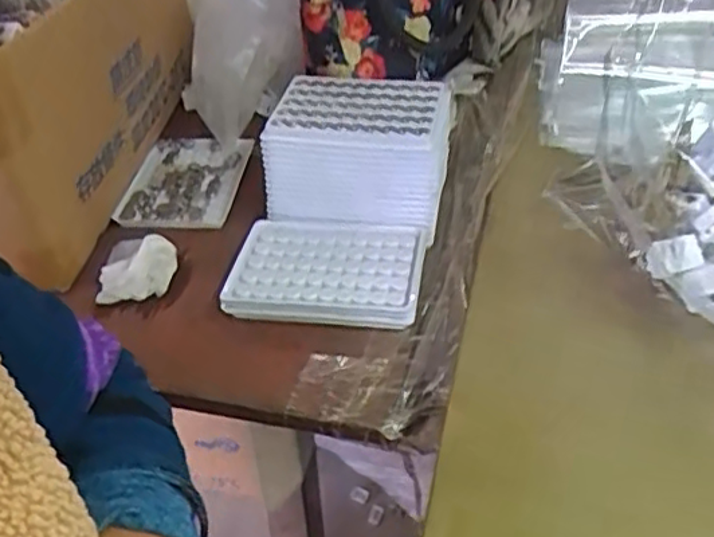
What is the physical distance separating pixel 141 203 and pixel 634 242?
1.256ft

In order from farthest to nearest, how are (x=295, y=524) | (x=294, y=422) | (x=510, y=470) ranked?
(x=295, y=524) → (x=294, y=422) → (x=510, y=470)

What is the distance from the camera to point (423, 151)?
0.526m

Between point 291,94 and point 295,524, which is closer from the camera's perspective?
point 291,94

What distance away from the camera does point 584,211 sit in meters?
0.509

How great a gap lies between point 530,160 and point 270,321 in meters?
0.231

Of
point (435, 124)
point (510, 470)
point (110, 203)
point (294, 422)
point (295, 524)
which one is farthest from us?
point (295, 524)

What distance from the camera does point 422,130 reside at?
0.531 m

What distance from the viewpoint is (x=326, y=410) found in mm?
455

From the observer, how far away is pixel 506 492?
1.174 feet

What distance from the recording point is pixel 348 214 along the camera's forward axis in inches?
21.74

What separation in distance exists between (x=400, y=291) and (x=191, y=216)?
0.651 feet

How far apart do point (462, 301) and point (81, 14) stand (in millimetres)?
361

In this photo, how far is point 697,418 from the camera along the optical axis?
37.7 centimetres

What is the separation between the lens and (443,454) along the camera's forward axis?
0.370m

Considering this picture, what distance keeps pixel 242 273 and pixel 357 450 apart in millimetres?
647

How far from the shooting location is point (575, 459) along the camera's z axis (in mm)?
370

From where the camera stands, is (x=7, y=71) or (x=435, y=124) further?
(x=435, y=124)

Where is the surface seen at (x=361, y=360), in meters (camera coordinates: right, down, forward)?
(0.003, 0.058, 0.482)

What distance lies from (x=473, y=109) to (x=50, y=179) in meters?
0.368

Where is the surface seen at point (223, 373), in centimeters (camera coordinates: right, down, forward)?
(-8.6, 6.8, 48.8)

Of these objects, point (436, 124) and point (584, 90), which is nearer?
point (436, 124)

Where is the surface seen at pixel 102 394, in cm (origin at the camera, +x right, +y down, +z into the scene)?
(-12.4, 6.1, 37.0)
